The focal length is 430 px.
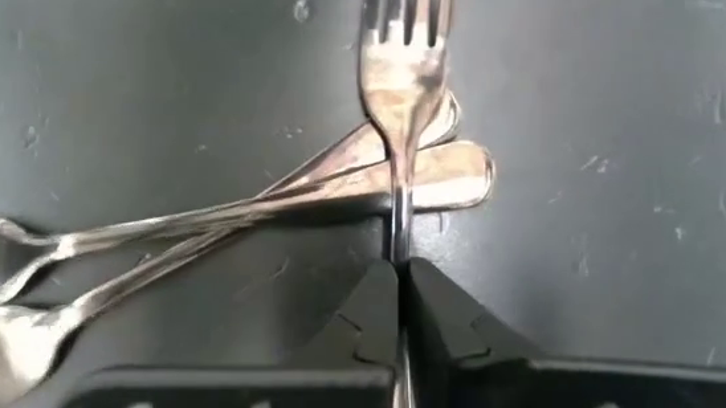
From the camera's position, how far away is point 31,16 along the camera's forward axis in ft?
0.294

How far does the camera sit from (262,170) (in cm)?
9.2

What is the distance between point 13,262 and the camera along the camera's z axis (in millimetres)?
89

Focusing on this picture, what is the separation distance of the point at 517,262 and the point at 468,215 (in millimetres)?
15

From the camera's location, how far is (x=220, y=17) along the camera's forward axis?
9.2 cm

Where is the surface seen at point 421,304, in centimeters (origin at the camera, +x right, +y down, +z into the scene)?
(1.1, 1.9, 8.4)

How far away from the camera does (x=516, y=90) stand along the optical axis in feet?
0.312

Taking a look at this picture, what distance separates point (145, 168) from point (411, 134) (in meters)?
0.058

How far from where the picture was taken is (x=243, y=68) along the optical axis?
0.301 feet

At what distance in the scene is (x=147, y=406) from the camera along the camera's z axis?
0.112ft

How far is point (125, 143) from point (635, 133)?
0.111m

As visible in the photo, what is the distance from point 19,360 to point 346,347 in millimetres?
77

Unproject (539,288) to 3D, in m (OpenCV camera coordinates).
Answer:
(0.039, 0.019, 0.095)

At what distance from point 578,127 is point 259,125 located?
0.070 m

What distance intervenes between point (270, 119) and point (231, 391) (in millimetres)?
67

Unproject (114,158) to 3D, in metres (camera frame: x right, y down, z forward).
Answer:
(-0.053, -0.010, 0.089)

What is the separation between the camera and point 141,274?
3.59 inches

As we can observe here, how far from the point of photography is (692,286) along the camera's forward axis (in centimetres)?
9.7
